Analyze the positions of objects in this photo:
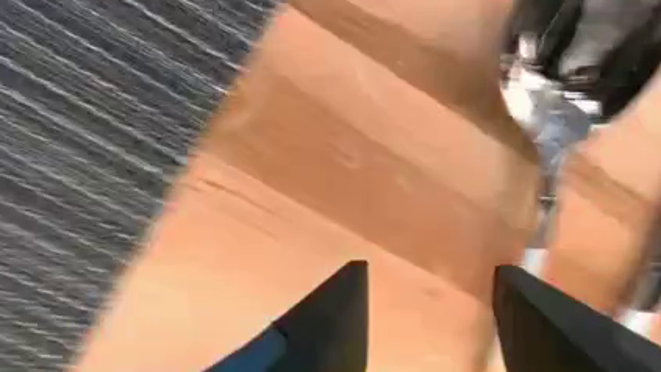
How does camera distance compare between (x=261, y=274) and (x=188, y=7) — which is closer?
(x=188, y=7)

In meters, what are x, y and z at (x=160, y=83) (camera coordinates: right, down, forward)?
(-0.043, -0.026, 0.136)

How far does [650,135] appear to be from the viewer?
13.7cm

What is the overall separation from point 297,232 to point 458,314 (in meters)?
0.059

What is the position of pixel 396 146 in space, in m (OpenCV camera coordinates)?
(0.019, -0.011, 0.140)

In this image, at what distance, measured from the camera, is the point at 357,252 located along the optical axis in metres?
0.153

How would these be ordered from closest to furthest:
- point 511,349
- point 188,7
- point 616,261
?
1. point 511,349
2. point 188,7
3. point 616,261

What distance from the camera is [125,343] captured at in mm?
166

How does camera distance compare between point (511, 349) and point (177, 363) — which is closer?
point (511, 349)

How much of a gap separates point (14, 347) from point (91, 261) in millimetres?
42

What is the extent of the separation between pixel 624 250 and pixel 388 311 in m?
0.078

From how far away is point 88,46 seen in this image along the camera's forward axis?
0.134 m

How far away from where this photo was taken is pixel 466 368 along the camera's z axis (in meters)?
0.167

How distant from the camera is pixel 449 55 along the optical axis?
0.430ft

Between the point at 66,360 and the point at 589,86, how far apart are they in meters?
0.174

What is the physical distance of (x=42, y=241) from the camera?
154 millimetres

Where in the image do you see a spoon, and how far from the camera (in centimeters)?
(599,2), 10.6 centimeters

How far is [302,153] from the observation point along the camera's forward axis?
0.142 m
